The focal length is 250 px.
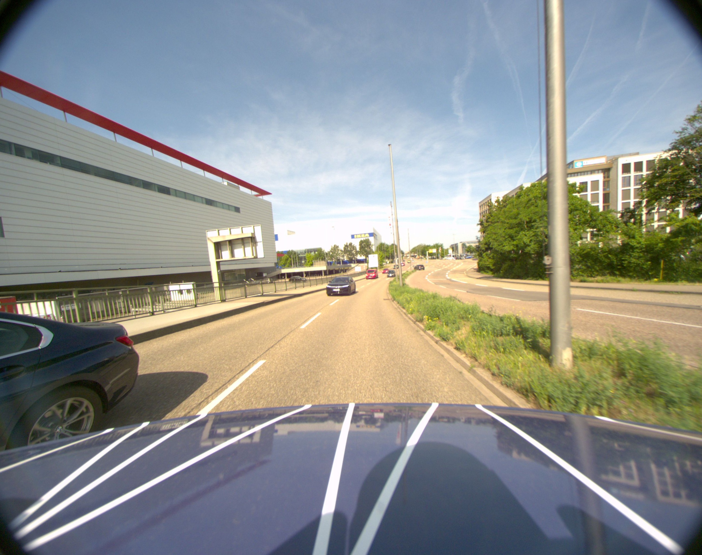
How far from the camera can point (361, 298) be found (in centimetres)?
1801

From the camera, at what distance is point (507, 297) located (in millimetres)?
13487

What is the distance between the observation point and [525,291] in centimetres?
1745

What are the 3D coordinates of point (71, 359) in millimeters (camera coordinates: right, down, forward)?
(-2569, 727, 2257)

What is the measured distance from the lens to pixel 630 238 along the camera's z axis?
16731 mm

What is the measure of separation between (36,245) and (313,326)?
46.2 meters

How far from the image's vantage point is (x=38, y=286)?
32.3 metres

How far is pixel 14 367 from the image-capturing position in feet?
6.57

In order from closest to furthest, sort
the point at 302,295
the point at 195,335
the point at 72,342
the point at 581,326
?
the point at 72,342 → the point at 581,326 → the point at 195,335 → the point at 302,295

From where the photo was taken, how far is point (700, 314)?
7282 mm

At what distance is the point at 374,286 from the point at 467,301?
20695 millimetres

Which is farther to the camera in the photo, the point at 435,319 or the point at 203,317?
the point at 203,317

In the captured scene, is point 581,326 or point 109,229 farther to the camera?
point 109,229

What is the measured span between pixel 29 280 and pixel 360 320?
4099cm

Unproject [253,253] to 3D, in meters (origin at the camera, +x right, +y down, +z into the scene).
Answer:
(-6.00, -1.62, 14.88)

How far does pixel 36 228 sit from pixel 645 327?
5493 cm

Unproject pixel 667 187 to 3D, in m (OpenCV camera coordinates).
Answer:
(35.89, -10.52, 28.06)

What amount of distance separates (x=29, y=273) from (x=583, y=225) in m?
72.4

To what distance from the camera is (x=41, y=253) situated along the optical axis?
1265 inches

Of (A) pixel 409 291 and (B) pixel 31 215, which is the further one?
(B) pixel 31 215

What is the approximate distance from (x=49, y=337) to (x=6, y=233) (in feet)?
156

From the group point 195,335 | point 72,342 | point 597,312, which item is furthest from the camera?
point 597,312

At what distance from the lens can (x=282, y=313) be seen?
11480 mm
